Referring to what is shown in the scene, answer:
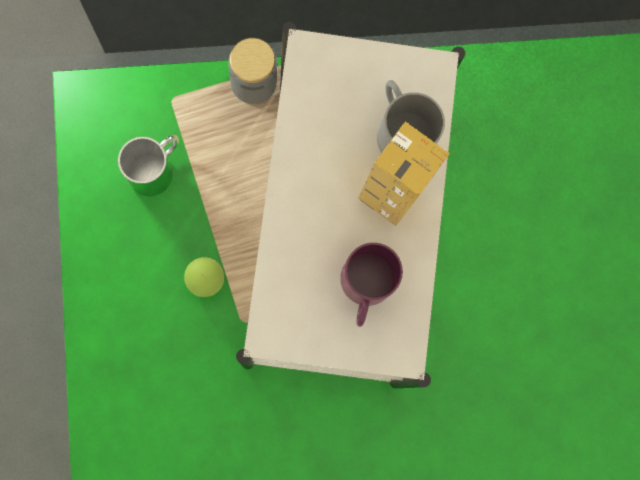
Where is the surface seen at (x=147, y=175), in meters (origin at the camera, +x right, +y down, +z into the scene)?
(-0.317, -0.119, 1.695)

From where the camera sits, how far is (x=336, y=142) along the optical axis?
55.59 inches

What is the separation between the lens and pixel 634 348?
5.565ft

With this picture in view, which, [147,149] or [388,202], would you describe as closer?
[388,202]

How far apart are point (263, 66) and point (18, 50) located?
112.6cm

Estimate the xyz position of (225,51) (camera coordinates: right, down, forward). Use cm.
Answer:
(-25.6, -51.0, 249.4)

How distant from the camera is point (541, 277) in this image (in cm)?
170.9

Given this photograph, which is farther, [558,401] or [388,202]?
[558,401]

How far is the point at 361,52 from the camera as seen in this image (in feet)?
4.718

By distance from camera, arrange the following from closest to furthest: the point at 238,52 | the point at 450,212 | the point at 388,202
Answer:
the point at 388,202
the point at 238,52
the point at 450,212

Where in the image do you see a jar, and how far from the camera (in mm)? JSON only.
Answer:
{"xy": [253, 70], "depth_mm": 1608}

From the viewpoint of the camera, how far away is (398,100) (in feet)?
4.412

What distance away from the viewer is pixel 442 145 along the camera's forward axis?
1.421 meters

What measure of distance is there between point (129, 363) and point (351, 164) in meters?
0.563

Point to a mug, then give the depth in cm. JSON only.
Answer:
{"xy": [370, 276], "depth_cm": 137.7}

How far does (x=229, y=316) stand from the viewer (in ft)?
5.461

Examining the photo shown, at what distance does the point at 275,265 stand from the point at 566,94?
740mm

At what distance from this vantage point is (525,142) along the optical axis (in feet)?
5.741

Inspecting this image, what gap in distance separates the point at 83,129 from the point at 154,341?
415mm
